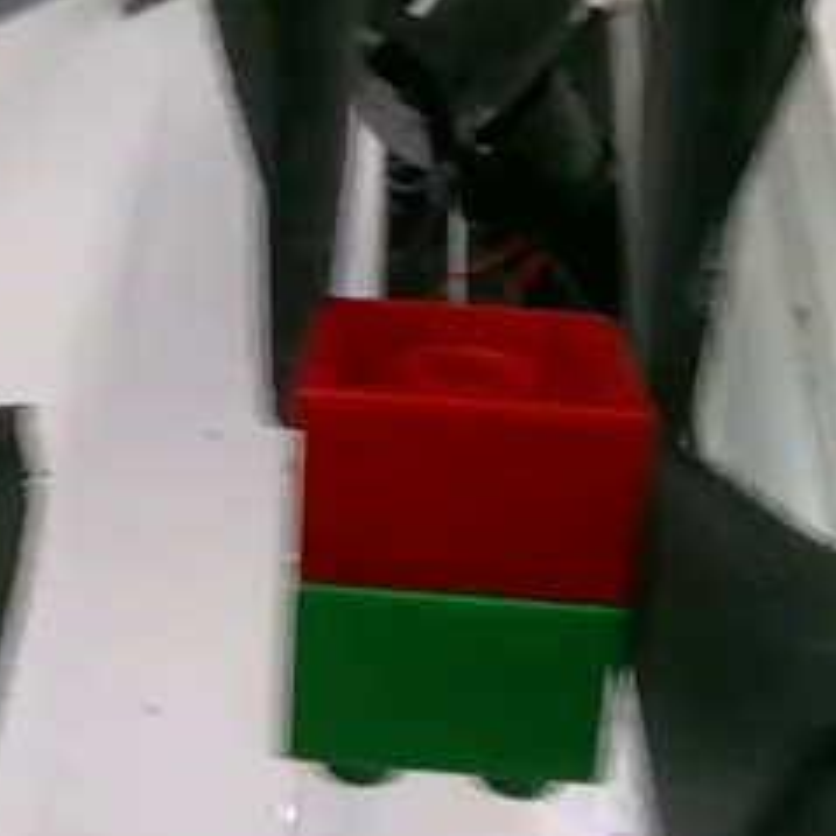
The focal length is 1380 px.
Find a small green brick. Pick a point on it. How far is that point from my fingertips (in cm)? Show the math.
Where the fingertips would meet: pixel (312, 439), depth ≈ 14.9 cm
Small green brick: pixel (449, 683), depth ≈ 12.7 cm
Forward = object depth - fingertip depth = 12.7 - 14.9 = -2.2 cm
Right of the fingertips ≈ 1.4 cm
Down from the fingertips ≈ 2.0 cm
Distance = √(forward² + right² + down²) = √((-2.2)² + 1.4² + 2.0²) = 3.3 cm
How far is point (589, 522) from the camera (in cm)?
12.3
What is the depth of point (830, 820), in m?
0.075
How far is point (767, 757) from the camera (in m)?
0.086
